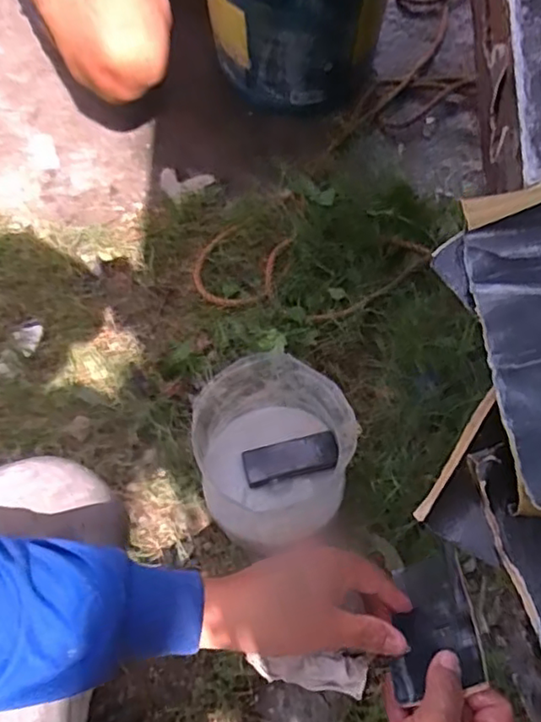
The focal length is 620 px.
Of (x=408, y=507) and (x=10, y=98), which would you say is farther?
(x=10, y=98)

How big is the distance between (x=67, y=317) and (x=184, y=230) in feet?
0.74

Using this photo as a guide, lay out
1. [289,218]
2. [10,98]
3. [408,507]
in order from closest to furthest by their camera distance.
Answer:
[408,507], [289,218], [10,98]

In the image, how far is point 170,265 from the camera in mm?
980

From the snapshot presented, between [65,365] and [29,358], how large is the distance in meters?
0.05

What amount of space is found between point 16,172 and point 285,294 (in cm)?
52.2

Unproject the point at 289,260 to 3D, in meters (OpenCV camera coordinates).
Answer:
(0.027, -0.131, 0.912)

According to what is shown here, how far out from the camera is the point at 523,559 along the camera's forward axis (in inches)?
6.15

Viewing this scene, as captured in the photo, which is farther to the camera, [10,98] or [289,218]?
[10,98]

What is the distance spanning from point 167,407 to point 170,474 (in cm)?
9.3

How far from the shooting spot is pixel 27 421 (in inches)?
33.64

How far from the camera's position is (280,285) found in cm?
90.9

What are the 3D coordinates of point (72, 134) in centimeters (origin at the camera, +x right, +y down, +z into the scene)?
(-33.0, -36.0, 111.6)

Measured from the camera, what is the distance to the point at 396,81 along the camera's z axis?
1.11m

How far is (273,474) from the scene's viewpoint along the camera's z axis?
0.72 meters

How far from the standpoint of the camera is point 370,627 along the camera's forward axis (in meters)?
0.39

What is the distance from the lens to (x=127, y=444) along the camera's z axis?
0.83 metres

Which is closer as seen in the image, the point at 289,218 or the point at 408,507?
the point at 408,507

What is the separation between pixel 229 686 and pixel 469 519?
597mm

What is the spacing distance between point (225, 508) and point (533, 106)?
572 mm

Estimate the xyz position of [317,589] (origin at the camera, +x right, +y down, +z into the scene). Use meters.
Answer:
(0.032, 0.156, 0.395)

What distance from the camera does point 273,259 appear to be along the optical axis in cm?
92.9

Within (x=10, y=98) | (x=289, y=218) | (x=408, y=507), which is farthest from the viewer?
(x=10, y=98)
